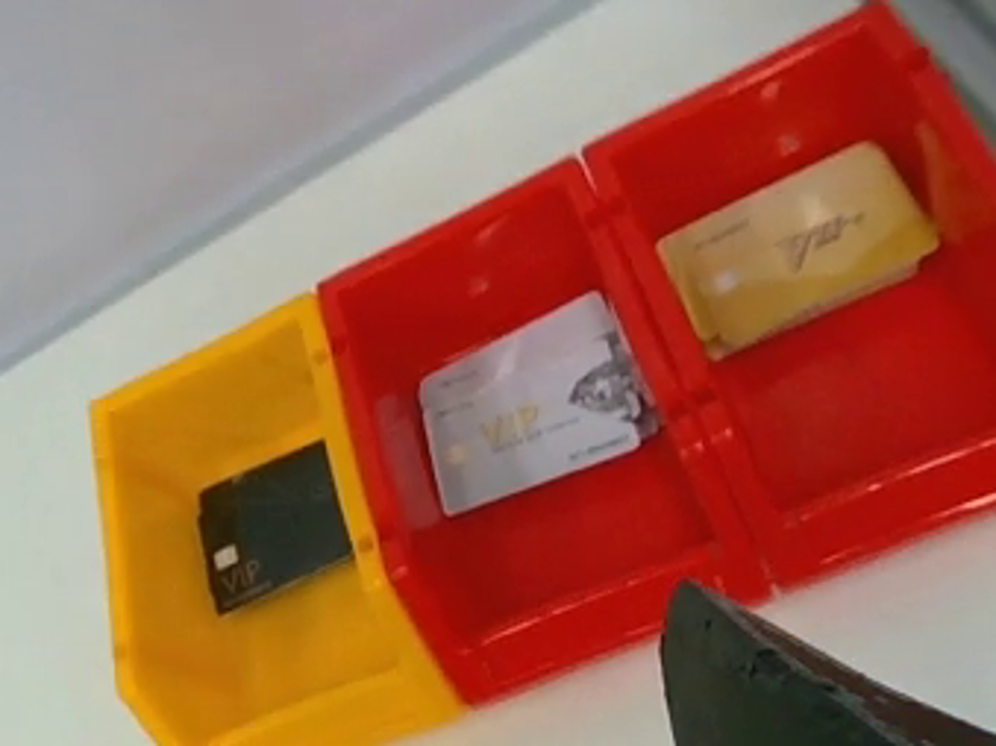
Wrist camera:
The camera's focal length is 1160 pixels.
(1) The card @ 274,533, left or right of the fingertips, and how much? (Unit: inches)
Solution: 1.1 in to the left
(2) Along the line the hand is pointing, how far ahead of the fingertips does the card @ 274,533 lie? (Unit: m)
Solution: 0.220 m
